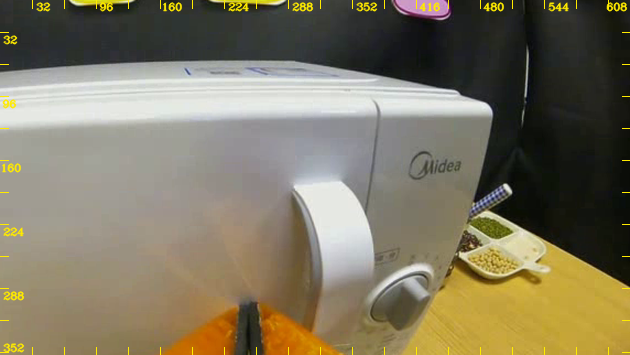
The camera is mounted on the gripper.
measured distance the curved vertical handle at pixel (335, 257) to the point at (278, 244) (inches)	1
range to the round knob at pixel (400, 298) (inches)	6
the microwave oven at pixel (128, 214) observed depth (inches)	4
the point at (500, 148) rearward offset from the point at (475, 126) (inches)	27
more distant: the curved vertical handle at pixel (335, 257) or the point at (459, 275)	point at (459, 275)
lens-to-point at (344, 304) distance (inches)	5
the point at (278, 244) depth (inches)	5
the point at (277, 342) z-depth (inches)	4
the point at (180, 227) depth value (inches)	4
